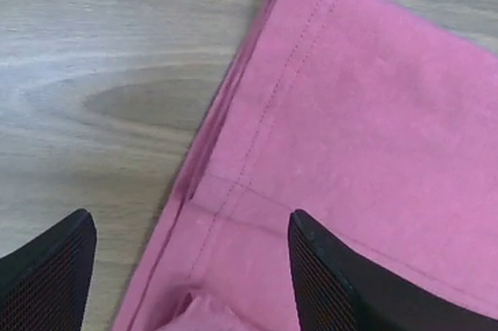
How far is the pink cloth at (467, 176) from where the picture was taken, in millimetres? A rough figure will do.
241 millimeters.
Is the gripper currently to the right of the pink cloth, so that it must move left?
No.
